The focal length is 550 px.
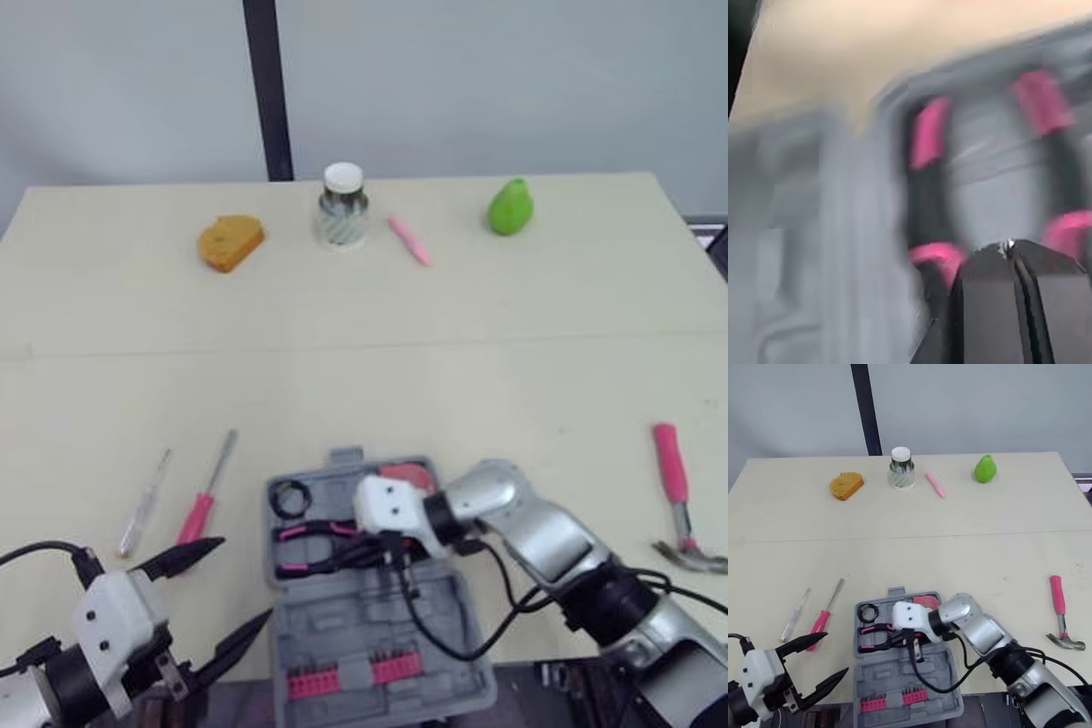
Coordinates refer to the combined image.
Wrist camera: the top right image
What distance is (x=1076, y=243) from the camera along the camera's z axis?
144mm

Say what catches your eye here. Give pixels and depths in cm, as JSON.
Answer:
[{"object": "pliers", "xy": [1066, 172], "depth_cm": 15.8}]

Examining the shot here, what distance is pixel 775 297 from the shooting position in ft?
0.551

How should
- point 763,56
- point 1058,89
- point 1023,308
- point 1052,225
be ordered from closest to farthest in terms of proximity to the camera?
point 1023,308, point 1052,225, point 1058,89, point 763,56

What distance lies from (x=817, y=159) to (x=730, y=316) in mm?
58

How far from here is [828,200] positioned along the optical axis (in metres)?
0.182

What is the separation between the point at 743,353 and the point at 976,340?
116 mm

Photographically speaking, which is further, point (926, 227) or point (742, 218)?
point (742, 218)

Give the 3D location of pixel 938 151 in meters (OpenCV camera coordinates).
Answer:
(0.009, -0.010, 0.179)

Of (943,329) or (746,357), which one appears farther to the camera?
(746,357)

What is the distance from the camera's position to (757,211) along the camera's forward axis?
0.630ft

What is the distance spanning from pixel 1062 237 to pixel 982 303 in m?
0.082

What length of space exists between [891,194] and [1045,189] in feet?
0.158

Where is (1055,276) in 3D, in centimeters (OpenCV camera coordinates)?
(2.0, 1.3, 7.2)

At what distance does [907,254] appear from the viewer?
16.1 centimetres

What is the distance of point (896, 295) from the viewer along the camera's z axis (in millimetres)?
154

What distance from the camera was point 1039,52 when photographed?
0.615ft

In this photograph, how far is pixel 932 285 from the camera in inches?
5.84
